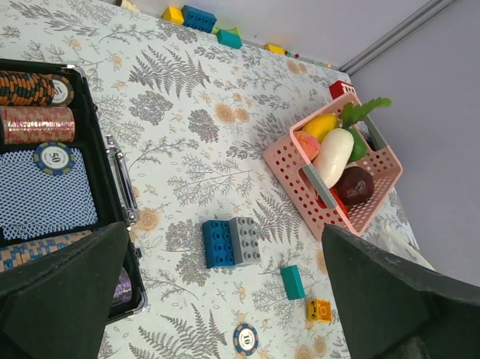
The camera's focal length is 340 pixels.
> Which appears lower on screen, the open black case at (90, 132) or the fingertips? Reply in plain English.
The fingertips are lower in the 2D image.
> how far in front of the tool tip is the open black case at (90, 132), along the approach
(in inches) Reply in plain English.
Still 8.4 in.
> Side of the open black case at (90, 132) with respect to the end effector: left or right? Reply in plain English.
Left for the open black case at (90, 132).
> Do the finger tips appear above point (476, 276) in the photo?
Yes.
